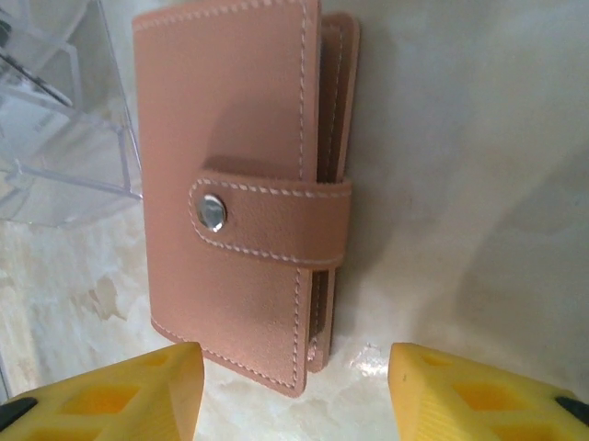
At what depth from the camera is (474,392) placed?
7.2 cm

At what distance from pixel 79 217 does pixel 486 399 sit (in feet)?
0.742

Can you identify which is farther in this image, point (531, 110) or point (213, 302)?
point (213, 302)

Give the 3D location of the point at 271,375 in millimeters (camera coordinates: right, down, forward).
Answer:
(-7, 44, 105)

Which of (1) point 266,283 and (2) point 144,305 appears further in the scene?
(2) point 144,305

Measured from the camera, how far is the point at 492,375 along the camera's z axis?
72 millimetres

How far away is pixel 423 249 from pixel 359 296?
0.025m

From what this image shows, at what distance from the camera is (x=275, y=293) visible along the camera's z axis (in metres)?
0.097

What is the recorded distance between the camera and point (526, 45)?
0.070 meters

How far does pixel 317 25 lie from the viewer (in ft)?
0.248

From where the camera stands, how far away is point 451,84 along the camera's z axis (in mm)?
80

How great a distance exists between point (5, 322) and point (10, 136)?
312 millimetres

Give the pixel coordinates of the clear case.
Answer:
[55, 138]

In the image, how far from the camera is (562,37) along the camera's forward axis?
6.7cm

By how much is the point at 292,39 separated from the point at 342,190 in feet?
0.116

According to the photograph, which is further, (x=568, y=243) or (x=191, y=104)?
(x=191, y=104)

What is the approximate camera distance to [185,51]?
0.311ft

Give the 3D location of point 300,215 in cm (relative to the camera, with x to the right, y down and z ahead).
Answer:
(0.1, -0.2, 8.5)

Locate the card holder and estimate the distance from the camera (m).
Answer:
(235,138), 0.091 m
